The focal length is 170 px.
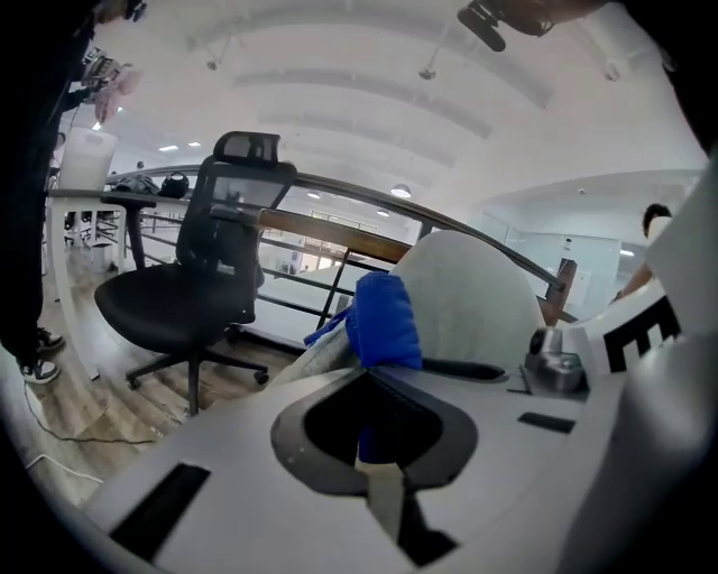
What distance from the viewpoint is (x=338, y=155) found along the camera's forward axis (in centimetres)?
431.2

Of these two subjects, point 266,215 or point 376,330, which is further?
point 266,215

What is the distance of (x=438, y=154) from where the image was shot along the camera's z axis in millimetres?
3323

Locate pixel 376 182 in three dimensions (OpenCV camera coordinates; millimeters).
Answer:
(531, -3608, 5336)

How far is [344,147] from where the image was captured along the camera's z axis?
3.937 m

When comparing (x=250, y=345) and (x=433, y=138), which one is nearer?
(x=250, y=345)

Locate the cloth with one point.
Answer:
[384, 318]

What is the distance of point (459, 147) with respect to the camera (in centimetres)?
286.5

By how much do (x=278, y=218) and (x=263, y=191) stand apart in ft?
1.920

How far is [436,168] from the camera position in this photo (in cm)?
384.3

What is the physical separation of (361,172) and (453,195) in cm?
307.1

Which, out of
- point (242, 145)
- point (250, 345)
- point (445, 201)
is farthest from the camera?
point (445, 201)

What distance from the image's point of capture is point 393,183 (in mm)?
5149

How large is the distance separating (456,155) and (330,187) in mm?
4245

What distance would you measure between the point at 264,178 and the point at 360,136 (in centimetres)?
431.2

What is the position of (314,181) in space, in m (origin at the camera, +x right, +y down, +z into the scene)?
(-0.244, -0.555, 0.795)

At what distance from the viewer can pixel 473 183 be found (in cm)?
270.2

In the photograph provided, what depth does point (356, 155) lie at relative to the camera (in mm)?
4182
